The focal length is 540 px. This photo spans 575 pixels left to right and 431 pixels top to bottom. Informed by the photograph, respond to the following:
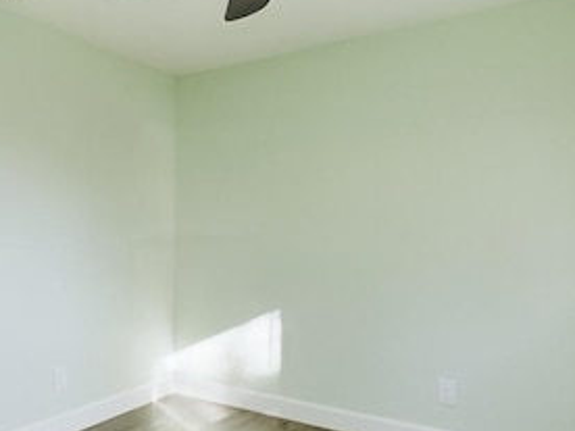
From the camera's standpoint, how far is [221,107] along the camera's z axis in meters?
3.96

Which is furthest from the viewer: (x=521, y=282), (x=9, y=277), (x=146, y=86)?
(x=146, y=86)

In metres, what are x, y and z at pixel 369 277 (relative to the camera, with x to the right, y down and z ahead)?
(0.44, 0.38, 3.51)

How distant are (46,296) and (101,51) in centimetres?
164

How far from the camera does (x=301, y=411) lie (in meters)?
3.63

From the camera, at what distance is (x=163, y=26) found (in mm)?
3081

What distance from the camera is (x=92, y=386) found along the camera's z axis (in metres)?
3.28

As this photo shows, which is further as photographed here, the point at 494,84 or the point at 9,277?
the point at 494,84

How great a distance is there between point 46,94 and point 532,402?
310cm

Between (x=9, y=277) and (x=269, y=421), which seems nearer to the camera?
(x=9, y=277)

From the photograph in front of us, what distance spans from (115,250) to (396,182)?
1.81 metres

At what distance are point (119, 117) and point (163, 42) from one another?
0.59 meters

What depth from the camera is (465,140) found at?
3.33m

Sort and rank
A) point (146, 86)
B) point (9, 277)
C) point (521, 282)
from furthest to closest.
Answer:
point (146, 86) → point (521, 282) → point (9, 277)

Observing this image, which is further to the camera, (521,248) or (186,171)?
(186,171)

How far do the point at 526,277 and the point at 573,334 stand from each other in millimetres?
328

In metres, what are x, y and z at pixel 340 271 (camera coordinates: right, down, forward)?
(0.27, 0.35, 3.58)

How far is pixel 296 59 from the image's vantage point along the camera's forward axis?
3734 mm

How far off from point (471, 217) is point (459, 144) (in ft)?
1.34

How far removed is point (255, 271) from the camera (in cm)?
382

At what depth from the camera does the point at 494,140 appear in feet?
10.7

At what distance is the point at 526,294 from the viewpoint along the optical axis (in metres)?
3.19

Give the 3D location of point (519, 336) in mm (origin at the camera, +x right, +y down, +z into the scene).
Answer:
(1123, 626, 3198)
